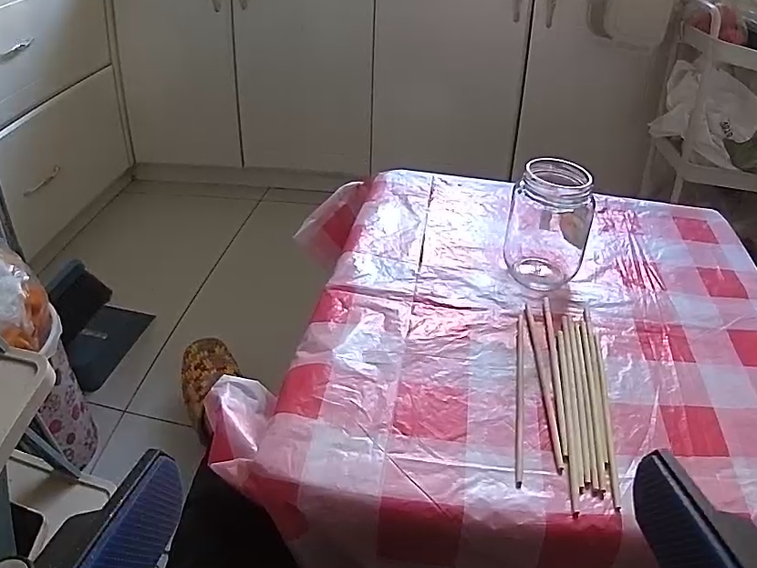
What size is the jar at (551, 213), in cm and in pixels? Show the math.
Actual size ≈ 13.5 cm
Edge pixels: (536, 291), (562, 160)
Size in pixels = √((562 − 536)² + (291 − 160)²) = 134 px
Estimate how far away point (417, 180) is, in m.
0.734
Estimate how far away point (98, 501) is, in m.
0.427
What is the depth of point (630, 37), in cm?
106.7
